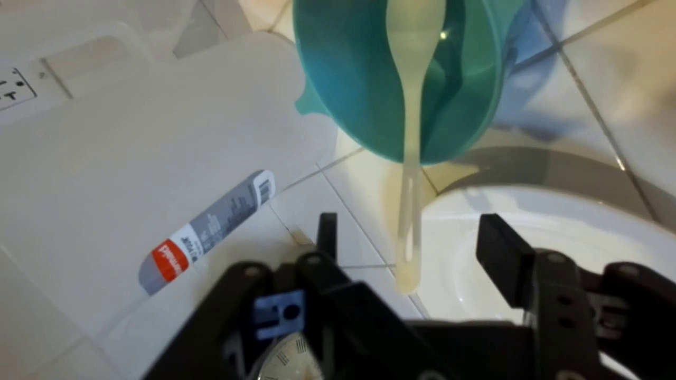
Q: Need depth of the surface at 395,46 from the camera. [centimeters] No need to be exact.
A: 19 cm
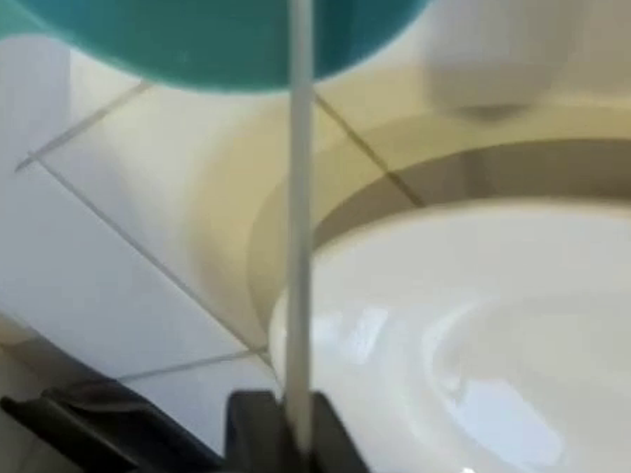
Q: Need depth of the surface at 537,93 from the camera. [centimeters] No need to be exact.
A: 26 cm
